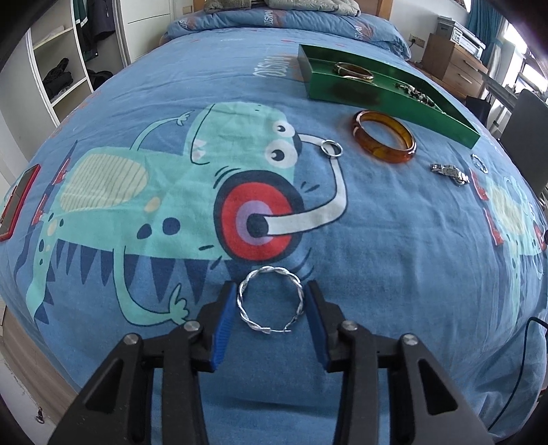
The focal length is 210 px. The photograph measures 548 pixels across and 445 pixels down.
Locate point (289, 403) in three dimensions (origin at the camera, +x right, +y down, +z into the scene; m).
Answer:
(0.011, 0.100, 0.091)

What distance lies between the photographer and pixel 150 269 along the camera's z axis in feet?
0.393

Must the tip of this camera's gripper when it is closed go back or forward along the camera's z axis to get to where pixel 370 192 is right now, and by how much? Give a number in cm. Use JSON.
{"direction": "forward", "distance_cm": 2.1}

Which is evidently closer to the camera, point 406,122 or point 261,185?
point 261,185

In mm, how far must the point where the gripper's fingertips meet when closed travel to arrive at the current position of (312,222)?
50

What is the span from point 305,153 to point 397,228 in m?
0.095

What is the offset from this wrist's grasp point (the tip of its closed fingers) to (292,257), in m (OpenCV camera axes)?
(0.013, -0.018, -0.004)

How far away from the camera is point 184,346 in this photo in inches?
2.52

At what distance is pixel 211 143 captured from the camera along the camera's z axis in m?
0.171

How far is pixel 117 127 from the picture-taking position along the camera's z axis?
19.8cm

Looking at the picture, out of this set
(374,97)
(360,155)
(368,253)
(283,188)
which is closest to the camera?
(368,253)

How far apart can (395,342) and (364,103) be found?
251mm

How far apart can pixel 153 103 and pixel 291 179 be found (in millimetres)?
232

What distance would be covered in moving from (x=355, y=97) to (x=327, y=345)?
9.90 inches

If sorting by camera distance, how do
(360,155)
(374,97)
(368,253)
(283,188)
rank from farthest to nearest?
(374,97), (360,155), (283,188), (368,253)

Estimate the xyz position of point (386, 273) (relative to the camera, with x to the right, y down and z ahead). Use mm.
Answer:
(76, 28, 122)

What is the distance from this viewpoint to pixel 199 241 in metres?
0.129

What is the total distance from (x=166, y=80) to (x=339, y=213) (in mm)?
359

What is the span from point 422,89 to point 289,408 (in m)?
0.585

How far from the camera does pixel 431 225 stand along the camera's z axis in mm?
138

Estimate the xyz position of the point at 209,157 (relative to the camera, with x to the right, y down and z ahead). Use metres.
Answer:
(-0.051, -0.061, 0.163)

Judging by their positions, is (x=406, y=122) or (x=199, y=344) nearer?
(x=199, y=344)

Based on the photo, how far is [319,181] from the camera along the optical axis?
154 millimetres

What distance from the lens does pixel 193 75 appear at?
257mm

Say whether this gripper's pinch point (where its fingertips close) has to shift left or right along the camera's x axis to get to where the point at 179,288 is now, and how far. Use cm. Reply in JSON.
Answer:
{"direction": "left", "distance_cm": 5.5}

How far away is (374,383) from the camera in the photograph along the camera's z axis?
4.6 cm

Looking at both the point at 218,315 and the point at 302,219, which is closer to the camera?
the point at 218,315
